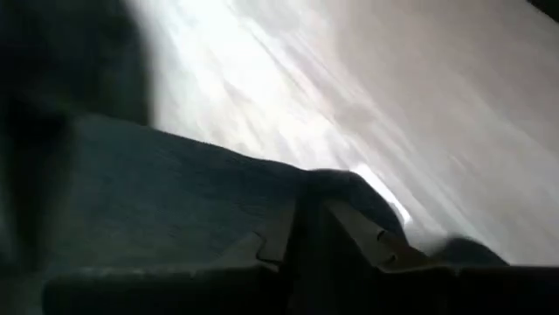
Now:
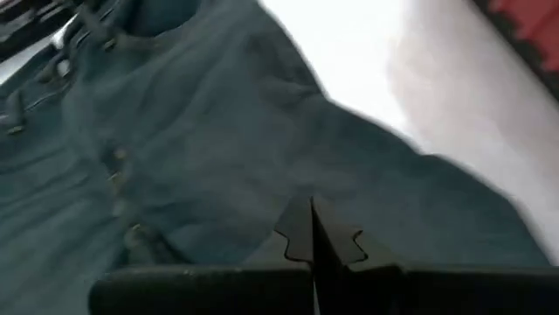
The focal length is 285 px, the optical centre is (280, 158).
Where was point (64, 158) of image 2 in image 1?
out of view
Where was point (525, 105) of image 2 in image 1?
[511, 44]
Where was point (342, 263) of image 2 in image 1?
on the gripper
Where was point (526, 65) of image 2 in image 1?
out of view
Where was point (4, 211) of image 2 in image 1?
out of view
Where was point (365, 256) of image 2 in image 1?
on the gripper
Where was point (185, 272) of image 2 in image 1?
on the gripper
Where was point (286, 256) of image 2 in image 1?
on the gripper
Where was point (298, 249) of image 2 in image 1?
on the gripper
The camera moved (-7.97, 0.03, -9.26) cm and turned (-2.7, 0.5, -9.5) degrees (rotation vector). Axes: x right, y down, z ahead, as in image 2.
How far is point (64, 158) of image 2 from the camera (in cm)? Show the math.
In image 1: out of view, so can't triangulate
Estimated depth ≈ 31.1 cm
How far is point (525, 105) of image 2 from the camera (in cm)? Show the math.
In image 1: (511, 44)
Lens distortion: small
With the camera's turn undone = (511, 44) rotated by (2.7, -0.5, 9.5) degrees = (528, 69)
Disparity in y = 69 - 105 = -36 px
Pixels from centre = 69 - 158 = -89 px
Depth = (focal length × move down - pixels from centre × move ahead) / disparity = (285 × 0.03 - (-89) × (-9.26)) / (-36) = (8.55 - 824.14) / (-36) = -815.59 / (-36) = 22.7 cm
